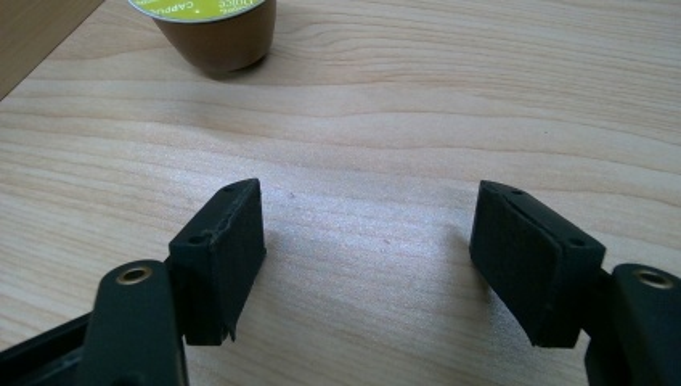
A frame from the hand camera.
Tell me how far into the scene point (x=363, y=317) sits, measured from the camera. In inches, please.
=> Somewhere near 3.8 in.
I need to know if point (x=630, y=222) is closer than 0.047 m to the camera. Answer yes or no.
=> No
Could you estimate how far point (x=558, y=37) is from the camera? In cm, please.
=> 15.4 cm or so.
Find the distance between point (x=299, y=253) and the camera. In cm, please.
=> I'd say 10.6 cm.
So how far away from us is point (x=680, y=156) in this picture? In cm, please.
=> Its depth is about 12.4 cm.
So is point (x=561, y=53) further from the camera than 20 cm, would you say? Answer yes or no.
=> No
